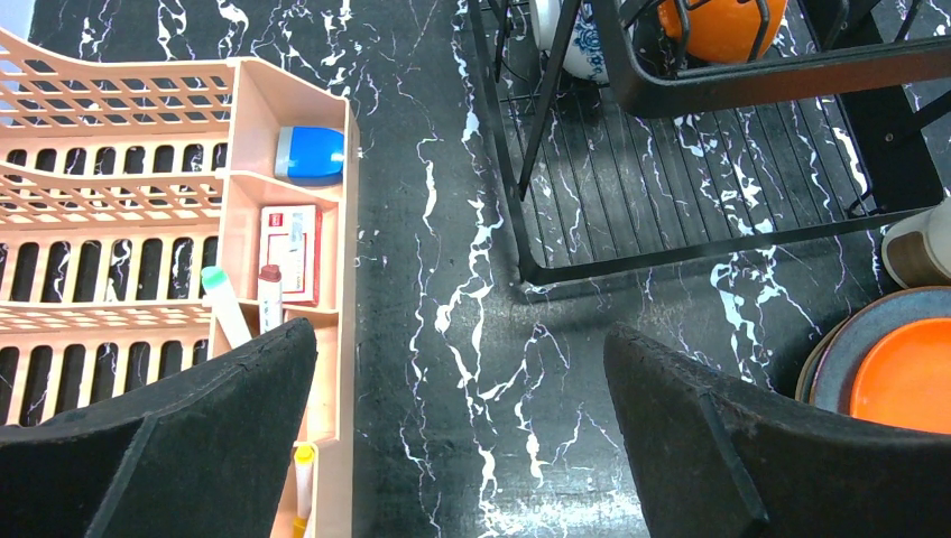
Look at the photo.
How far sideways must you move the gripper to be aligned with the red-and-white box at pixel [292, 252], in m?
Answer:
My estimate is 0.117 m left.
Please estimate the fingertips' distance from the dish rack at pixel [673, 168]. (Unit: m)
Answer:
That's about 0.317 m.
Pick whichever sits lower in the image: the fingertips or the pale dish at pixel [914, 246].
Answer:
The fingertips are lower in the image.
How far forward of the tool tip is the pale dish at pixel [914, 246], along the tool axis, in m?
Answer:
The pale dish at pixel [914, 246] is 0.156 m ahead.
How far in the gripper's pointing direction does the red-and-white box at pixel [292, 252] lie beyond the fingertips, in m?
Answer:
0.141 m in the pointing direction.
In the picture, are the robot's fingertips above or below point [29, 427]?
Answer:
In the picture, the robot's fingertips are above point [29, 427].
